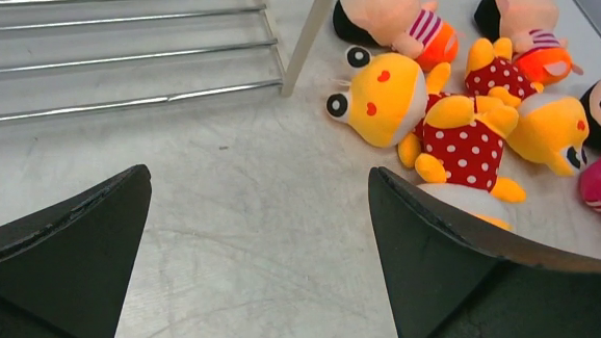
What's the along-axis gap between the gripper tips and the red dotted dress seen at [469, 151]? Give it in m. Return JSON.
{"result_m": 0.174}
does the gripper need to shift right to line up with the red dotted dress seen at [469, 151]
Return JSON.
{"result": true}
